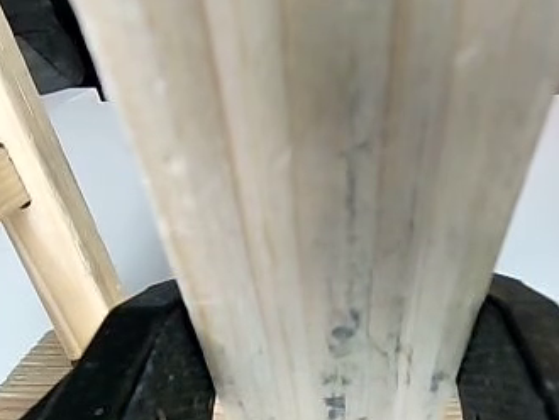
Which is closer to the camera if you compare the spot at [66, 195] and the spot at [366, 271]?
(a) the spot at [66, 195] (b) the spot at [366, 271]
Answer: b
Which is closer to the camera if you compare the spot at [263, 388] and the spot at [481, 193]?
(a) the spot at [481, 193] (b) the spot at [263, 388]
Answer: a
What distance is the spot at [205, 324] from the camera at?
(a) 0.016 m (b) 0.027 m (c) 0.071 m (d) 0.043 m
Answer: c
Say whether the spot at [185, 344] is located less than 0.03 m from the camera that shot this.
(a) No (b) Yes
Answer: a
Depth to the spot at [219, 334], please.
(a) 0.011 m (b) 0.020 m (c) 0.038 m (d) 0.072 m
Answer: d
